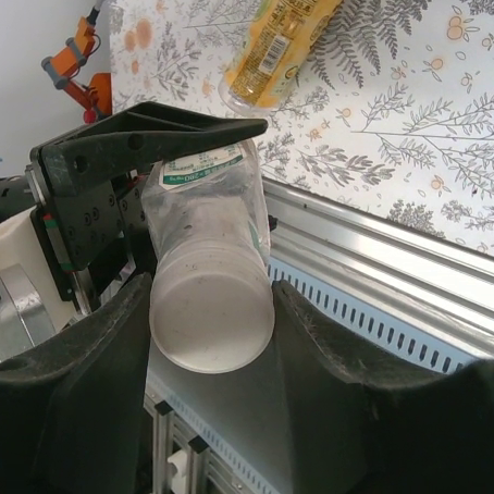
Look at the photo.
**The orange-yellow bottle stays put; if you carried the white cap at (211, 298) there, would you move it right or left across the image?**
right

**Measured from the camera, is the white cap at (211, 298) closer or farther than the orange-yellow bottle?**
closer

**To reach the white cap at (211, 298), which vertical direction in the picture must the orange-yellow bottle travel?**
down

